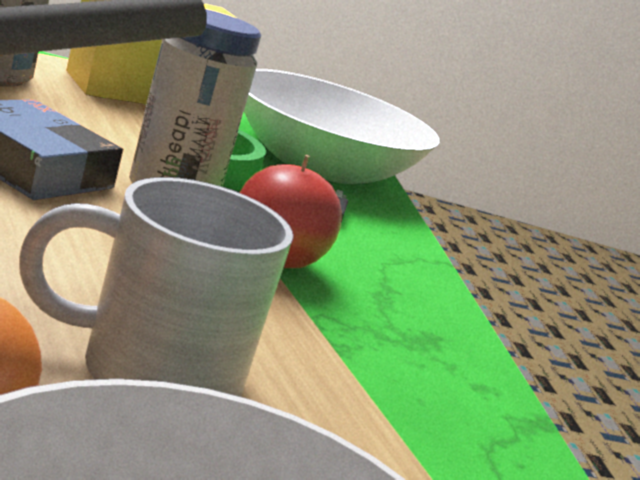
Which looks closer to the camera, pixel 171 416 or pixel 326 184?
pixel 171 416

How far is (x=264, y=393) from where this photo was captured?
44.8 cm

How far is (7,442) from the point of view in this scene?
30.0 cm

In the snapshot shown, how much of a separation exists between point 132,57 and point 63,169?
0.809 ft

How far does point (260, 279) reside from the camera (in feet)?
1.30

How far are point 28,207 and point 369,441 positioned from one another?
253 millimetres

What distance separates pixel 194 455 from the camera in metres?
0.34

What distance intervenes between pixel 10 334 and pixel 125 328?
0.07m

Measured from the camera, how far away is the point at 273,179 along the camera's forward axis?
0.56 metres

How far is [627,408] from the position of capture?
8.854ft

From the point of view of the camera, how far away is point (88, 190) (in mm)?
604

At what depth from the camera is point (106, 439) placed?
1.065 ft

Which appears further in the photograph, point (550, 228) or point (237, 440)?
point (550, 228)

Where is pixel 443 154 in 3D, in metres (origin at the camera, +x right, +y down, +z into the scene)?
(0.513, -0.355, 3.972)

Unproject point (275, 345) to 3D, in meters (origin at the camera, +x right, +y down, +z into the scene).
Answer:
(-0.023, 0.055, 0.495)
